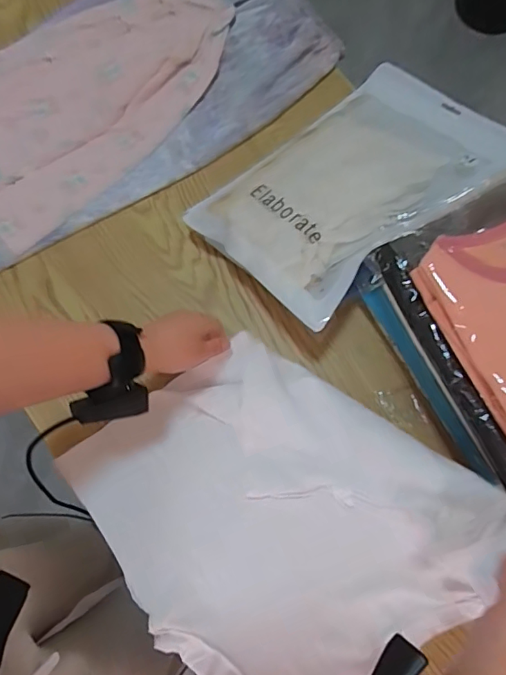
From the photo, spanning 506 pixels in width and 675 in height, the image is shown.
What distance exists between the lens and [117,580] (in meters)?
0.99

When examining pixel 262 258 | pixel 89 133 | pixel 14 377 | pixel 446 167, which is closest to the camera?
pixel 14 377

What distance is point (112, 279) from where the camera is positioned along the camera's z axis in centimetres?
61.5

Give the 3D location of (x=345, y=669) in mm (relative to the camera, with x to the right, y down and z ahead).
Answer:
(101, 364, 491)

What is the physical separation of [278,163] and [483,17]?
5.014 ft

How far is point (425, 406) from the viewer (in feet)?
1.88

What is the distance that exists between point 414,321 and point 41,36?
0.64m

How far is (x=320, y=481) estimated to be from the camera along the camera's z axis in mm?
540

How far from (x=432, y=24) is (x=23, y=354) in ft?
6.28

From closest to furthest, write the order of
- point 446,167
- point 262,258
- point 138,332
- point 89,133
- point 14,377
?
point 14,377
point 138,332
point 262,258
point 446,167
point 89,133

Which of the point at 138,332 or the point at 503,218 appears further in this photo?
the point at 503,218

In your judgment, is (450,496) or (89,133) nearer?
(450,496)

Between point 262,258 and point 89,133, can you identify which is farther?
point 89,133

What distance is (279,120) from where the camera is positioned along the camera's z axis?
2.291 feet

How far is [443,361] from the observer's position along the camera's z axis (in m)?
0.47

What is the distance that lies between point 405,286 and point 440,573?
0.31 m

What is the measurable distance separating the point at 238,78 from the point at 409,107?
0.763ft

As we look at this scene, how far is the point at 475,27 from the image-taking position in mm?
1757

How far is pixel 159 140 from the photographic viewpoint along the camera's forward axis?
0.69 metres

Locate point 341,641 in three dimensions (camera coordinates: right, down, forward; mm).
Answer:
(98, 337, 501)

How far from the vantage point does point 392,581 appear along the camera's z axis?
20.23 inches

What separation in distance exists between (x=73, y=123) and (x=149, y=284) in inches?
10.10

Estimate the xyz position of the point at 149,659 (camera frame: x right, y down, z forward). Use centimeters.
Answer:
(-15.7, 48.5, 67.0)
